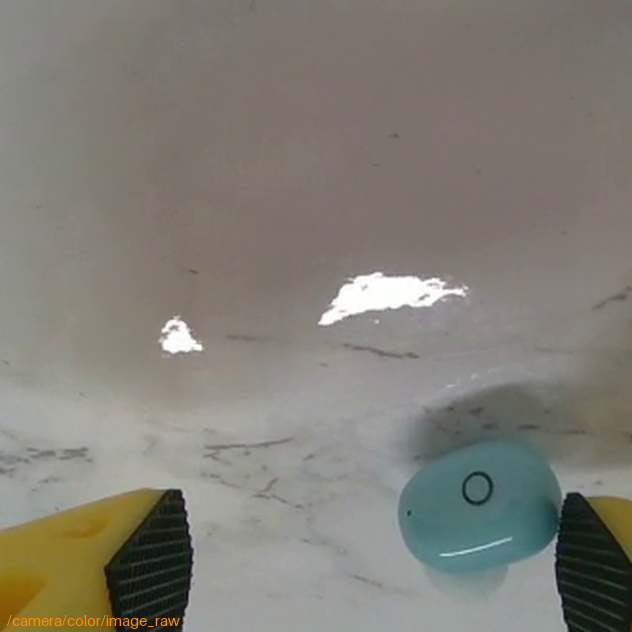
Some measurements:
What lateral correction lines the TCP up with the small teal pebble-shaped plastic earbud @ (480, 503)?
The left/right gap between the gripper fingers and the small teal pebble-shaped plastic earbud @ (480, 503) measures 1.2 cm right.
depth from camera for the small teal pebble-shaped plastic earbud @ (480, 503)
The distance between the camera and the small teal pebble-shaped plastic earbud @ (480, 503) comes out to 9.2 cm.
